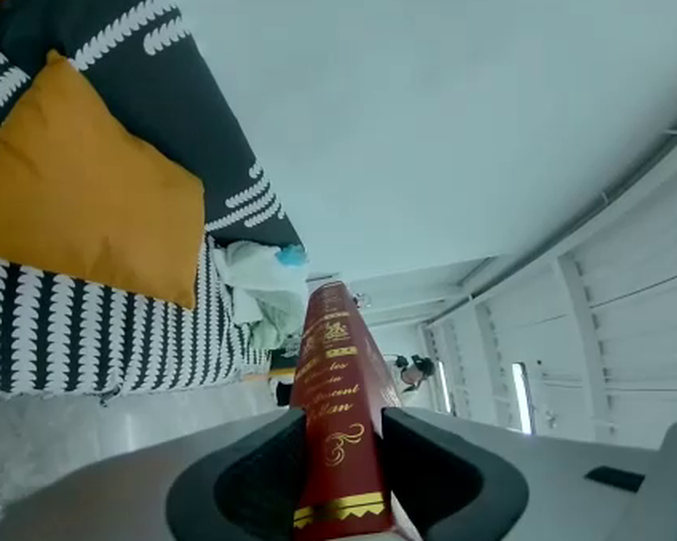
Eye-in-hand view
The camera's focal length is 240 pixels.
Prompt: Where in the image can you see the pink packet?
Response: The camera can't see the pink packet from here.

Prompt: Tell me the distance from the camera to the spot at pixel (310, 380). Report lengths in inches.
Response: I'd say 4.4 inches.

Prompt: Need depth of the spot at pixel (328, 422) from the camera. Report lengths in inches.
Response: Around 3.6 inches.

